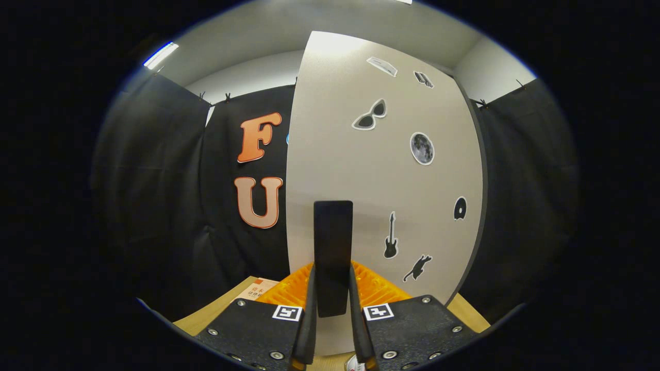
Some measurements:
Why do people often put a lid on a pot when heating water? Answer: A lid keeps the heat in, so the water boils faster.
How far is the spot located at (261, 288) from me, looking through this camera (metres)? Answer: Looks like 0.490 meters.
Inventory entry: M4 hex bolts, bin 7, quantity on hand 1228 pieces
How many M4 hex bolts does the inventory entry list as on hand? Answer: The entry lists 1228 pieces on hand.
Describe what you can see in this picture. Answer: A gripper with black and orange parts is in front of a pale panel decorated with stickers such as sunglasses, a moon and a guitar, with large letters F and U on a black curtain to the left.
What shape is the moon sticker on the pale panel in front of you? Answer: Round, like a disc
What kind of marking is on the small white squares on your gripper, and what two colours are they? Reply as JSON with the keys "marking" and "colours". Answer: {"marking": "square black-and-white fiducial code", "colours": ["black", "white"]}
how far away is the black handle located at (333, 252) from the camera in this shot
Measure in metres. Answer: It's roughly 0.132 meters from the lens.
